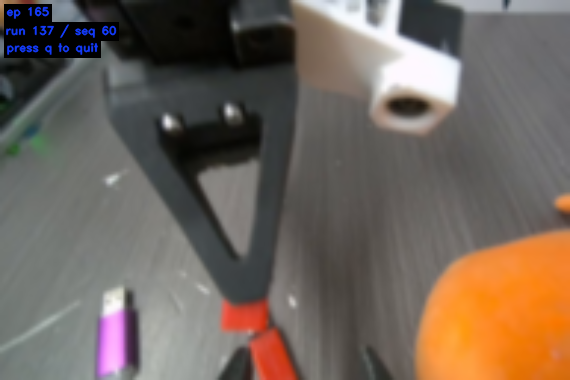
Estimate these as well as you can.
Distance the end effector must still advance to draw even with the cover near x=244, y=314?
0.014 m.

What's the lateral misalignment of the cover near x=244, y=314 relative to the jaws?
Left by 0.025 m.

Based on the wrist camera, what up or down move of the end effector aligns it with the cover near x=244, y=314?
Up by 0.004 m.

